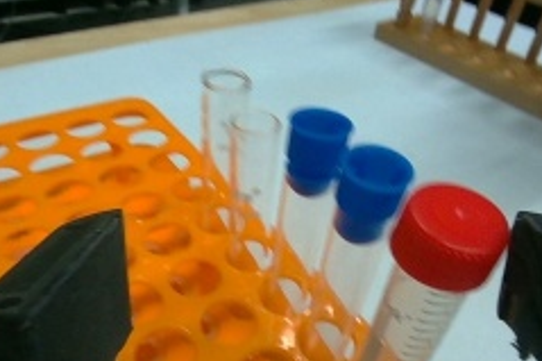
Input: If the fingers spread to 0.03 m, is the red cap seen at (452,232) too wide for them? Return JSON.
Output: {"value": false}
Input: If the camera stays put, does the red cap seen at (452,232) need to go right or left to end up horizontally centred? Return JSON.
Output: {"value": "left"}
